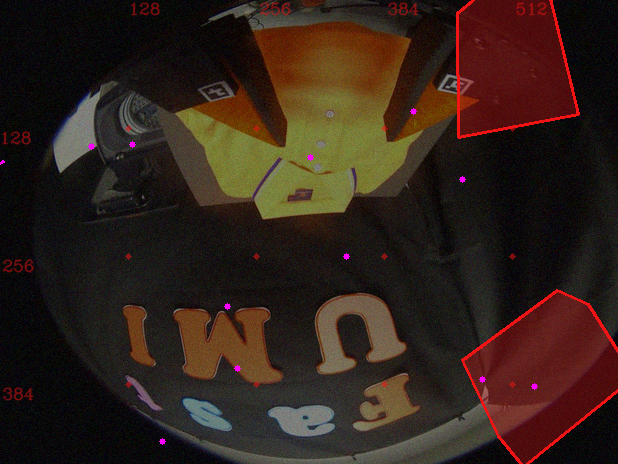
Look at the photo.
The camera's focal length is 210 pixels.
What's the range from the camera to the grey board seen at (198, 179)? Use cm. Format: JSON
{"result_cm": 31.3}
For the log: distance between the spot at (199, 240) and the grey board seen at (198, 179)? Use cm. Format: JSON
{"result_cm": 50.3}
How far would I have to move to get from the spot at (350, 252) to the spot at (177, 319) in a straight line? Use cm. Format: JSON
{"result_cm": 72.5}
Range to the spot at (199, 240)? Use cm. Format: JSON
{"result_cm": 73.2}
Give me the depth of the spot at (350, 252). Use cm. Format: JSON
{"result_cm": 75.2}
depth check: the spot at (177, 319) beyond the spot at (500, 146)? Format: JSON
{"result": true}
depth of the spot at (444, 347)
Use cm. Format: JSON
{"result_cm": 50.9}
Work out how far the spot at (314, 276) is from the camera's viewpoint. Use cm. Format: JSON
{"result_cm": 69.6}
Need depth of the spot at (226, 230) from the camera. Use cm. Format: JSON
{"result_cm": 75.9}
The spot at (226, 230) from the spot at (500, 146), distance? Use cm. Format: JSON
{"result_cm": 104.4}
